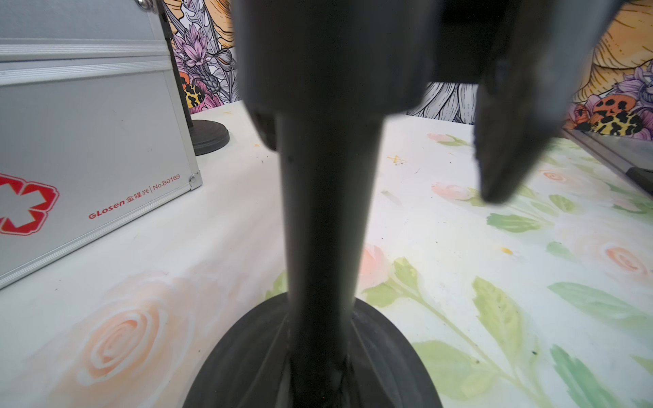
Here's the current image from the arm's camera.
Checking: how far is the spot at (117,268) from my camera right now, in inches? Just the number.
6.6

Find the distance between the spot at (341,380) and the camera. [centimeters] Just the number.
7.3

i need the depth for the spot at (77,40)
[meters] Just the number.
0.144

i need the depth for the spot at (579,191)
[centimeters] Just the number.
27.7

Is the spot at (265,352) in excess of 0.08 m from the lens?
yes

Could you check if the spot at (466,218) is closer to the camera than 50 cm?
yes

